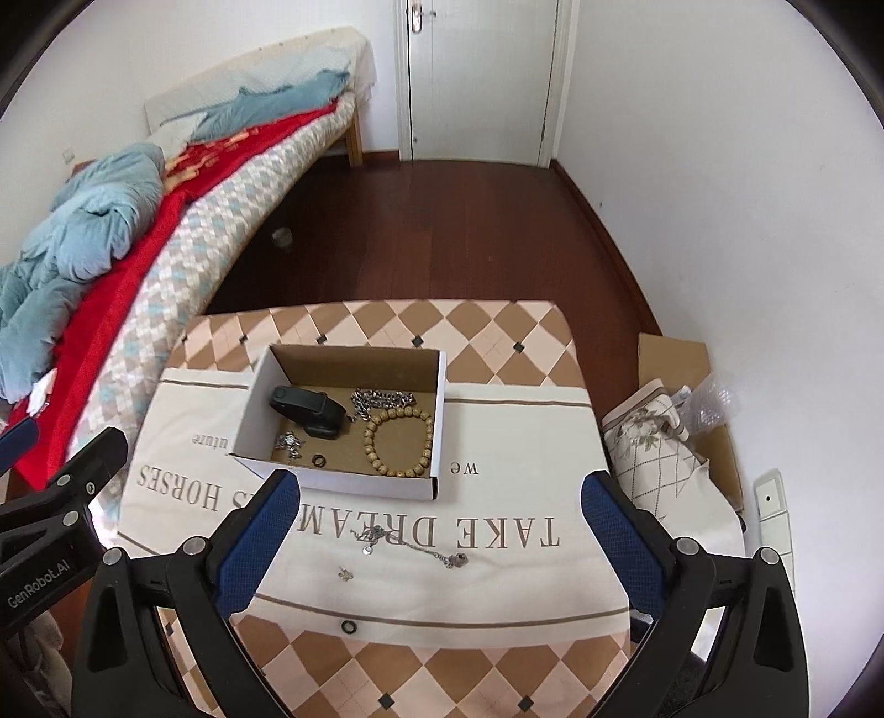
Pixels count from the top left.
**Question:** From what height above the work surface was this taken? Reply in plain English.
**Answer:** It's 32 centimeters up.

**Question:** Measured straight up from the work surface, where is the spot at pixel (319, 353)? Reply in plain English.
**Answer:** Its height is 6 centimeters.

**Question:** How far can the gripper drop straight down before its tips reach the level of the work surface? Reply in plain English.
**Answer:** I'd estimate 19 centimeters.

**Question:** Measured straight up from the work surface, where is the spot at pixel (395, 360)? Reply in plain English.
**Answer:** Its height is 5 centimeters.

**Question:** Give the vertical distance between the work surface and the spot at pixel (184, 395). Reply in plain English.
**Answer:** Its height is 0 centimeters.

